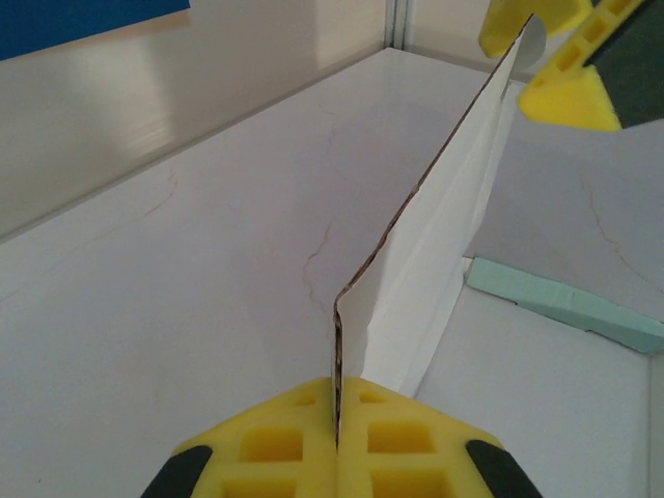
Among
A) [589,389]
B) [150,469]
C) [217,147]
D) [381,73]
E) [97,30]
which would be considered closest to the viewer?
[150,469]

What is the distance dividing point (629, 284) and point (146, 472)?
362mm

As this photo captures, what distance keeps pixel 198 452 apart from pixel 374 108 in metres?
0.524

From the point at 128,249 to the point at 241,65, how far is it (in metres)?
0.292

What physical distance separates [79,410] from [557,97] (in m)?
0.314

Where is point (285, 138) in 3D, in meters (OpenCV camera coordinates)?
(-0.056, -0.131, 0.485)

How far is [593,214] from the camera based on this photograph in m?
0.375

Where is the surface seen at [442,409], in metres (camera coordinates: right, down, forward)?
(0.069, 0.101, 0.255)

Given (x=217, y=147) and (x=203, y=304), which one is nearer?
(x=203, y=304)

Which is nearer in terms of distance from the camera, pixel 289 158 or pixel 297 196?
pixel 297 196

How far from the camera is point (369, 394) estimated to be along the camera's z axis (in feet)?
0.268

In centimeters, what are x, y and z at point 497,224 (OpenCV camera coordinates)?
(14.9, -2.1, 36.8)

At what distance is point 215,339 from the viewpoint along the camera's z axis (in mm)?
290

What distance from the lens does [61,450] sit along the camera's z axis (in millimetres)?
238

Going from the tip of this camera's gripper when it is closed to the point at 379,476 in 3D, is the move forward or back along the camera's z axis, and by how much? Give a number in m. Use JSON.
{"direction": "back", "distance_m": 0.036}

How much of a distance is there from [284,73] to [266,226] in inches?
12.13

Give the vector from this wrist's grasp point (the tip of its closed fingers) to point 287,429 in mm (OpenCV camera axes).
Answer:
(-9, -3, -23)

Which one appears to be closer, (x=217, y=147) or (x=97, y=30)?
(x=97, y=30)

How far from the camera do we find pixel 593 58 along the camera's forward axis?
0.148 metres

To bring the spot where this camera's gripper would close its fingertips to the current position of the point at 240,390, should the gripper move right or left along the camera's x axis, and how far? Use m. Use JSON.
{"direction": "left", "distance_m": 0.061}

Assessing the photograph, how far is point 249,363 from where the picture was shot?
27.6 cm

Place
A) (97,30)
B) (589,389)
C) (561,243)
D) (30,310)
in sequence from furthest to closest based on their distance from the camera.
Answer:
(97,30), (561,243), (30,310), (589,389)

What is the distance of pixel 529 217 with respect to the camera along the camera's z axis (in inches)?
14.72

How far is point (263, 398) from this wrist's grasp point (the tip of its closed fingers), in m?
0.181

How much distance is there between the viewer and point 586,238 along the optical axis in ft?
1.160

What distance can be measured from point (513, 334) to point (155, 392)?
0.245 m

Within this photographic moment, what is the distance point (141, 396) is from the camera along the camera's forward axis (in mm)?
261
